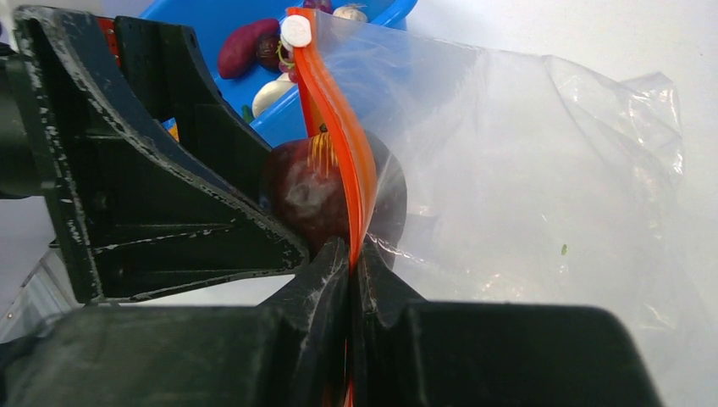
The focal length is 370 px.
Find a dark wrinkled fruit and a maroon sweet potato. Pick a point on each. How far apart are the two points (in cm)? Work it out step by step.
Dark wrinkled fruit: at (267, 42), depth ≈ 49.0 cm
Maroon sweet potato: at (238, 57), depth ≈ 51.3 cm
Offset across the image ≈ 4.9 cm
Depth offset = 51.3 − 49.0 = 2.3 cm
Straight-line distance = √(offset across the image² + depth offset²) = √(4.9² + 2.3²) = 5.4 cm
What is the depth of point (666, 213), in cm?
30.2
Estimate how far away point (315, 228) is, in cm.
15.5
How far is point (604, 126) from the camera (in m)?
0.340
